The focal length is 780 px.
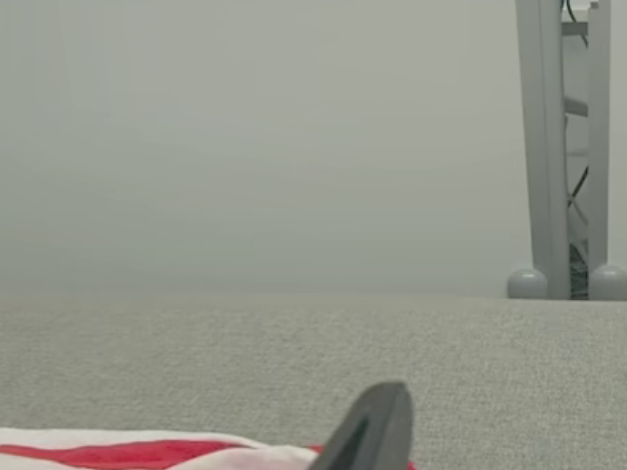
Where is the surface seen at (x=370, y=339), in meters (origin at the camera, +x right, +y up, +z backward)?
(0.027, -0.052, -0.405)

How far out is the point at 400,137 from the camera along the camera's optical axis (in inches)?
27.68

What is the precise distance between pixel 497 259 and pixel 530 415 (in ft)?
1.373

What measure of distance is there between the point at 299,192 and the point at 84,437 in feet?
1.429

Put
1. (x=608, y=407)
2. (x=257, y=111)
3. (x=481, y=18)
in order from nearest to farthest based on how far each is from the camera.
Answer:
(x=608, y=407) → (x=481, y=18) → (x=257, y=111)

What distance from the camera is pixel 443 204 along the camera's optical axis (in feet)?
2.347

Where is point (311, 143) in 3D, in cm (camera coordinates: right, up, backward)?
(0.1, 7.8, -73.2)

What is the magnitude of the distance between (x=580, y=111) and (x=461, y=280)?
190 millimetres

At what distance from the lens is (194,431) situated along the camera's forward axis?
0.343 m

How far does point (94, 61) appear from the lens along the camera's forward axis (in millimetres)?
765

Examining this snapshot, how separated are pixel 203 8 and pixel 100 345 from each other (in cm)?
35.9

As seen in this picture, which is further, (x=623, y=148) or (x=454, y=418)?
(x=623, y=148)

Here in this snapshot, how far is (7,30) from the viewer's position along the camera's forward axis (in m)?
0.779

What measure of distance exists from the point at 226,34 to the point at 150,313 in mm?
316

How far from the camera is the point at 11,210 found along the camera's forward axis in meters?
0.858

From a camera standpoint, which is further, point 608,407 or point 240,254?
point 240,254

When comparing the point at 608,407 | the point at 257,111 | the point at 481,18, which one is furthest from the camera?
the point at 257,111

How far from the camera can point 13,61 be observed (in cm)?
79.0

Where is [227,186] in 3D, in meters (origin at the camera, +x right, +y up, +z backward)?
(-0.072, 0.041, -0.775)

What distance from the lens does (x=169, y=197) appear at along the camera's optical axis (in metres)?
0.800

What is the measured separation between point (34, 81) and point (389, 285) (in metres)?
0.346

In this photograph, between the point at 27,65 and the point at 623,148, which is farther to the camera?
the point at 27,65

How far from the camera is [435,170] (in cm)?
70.5
